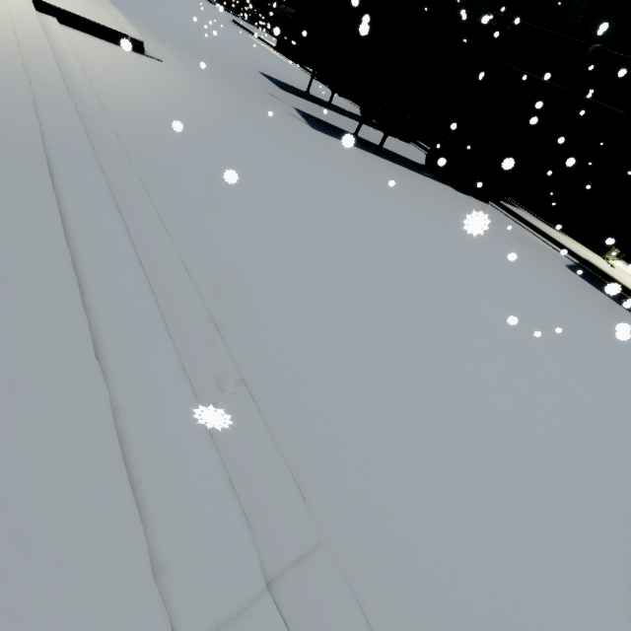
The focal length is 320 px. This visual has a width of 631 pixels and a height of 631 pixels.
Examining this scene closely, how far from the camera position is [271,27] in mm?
49719

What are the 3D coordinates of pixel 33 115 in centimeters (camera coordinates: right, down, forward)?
(-262, -185, 292)

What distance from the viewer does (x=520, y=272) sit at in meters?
7.47

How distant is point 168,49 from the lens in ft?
29.6

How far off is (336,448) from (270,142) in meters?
6.47

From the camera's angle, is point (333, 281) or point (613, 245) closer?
point (333, 281)

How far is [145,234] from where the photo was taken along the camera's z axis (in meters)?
2.68

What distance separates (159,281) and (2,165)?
1.37 metres

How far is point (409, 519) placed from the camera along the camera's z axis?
1.93 m

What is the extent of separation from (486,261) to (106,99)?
24.5 feet

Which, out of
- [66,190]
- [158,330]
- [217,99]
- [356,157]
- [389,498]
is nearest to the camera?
[158,330]

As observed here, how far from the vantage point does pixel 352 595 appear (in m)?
1.46

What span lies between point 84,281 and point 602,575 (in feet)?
12.9

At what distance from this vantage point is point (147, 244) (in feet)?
8.53

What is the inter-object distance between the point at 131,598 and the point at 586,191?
21.1 m

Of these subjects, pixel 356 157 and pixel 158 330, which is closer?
pixel 158 330

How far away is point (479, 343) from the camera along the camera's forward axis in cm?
398

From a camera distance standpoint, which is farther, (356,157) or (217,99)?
(356,157)

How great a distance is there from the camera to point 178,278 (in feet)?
8.07

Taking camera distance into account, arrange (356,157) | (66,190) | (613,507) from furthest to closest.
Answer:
(356,157) > (613,507) > (66,190)

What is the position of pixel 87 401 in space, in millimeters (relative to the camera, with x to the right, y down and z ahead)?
(-1015, 383, 1402)

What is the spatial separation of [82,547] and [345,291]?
9.56 ft

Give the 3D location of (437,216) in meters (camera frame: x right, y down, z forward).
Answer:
(3.13, -2.55, 8.11)
